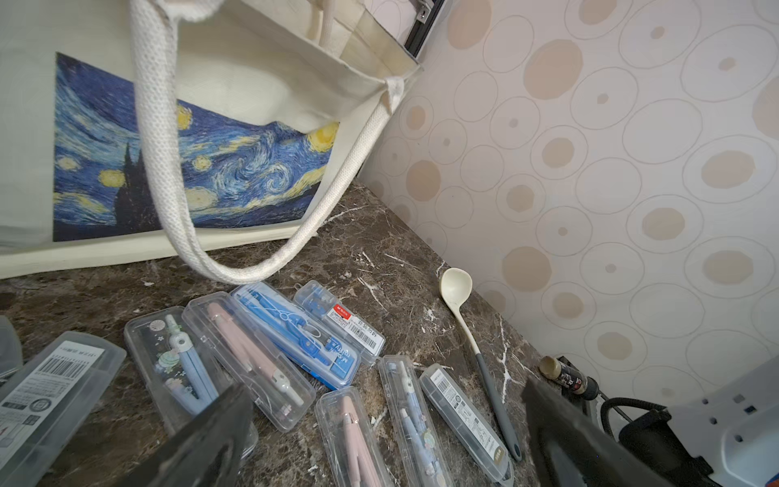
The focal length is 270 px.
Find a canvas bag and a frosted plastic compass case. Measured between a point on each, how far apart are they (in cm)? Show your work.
Canvas bag: at (252, 51), depth ≈ 17.9 cm
Frosted plastic compass case: at (258, 366), depth ≈ 24.7 cm
Offset in the image plane ≈ 22.4 cm
Depth offset = 24.7 - 17.9 = 6.8 cm
Straight-line distance = √(offset in the image plane² + depth offset²) = √(22.4² + 6.8²) = 23.4 cm
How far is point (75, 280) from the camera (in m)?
0.238
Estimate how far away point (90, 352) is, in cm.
19.5
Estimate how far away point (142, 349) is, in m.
0.215
